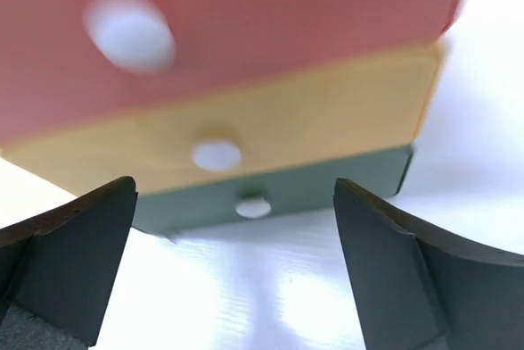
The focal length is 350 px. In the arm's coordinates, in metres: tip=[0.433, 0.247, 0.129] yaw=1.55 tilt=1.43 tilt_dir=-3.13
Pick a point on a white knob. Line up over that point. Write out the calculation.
White knob: pixel (126, 28)
Where the gripper would land: (286, 253)
Offset right in the picture ≈ 0.000 m
Offset up in the picture ≈ 0.007 m
Picture right, in the arm's axes = (cos(yaw), sin(yaw)) = (cos(1.55), sin(1.55)) = (0.021, 1.000)
Picture up, in the arm's axes = (-sin(yaw), cos(yaw)) = (-1.000, 0.021)
Move = offset right × picture right + offset up × picture up = 0.000 × (0.021, 1.000) + 0.007 × (-1.000, 0.021) = (-0.007, 0.000) m
Target = tip + move = (0.433, 0.247) + (-0.007, 0.000) = (0.426, 0.247) m
Distance to move = √((-0.007)² + 0.000²) = 0.007 m
Lined up already (within 0.02 m)? 0.007 < 0.02, so yes
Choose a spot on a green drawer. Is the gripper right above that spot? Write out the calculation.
Green drawer: pixel (301, 188)
Where the gripper would land: (286, 253)
Offset right in the picture ≈ 0.022 m
Offset up in the picture ≈ 0.023 m
Picture right, in the arm's axes = (cos(yaw), sin(yaw)) = (cos(1.55), sin(1.55)) = (0.021, 1.000)
Picture up, in the arm's axes = (-sin(yaw), cos(yaw)) = (-1.000, 0.021)
Move = offset right × picture right + offset up × picture up = 0.022 × (0.021, 1.000) + 0.023 × (-1.000, 0.021) = (-0.023, 0.022) m
Target = tip + move = (0.433, 0.247) + (-0.023, 0.022) = (0.410, 0.269) m
Distance to move = √((-0.023)² + 0.022²) = 0.032 m
Lined up (within 0.02 m)? 0.032 ≥ 0.02, so no
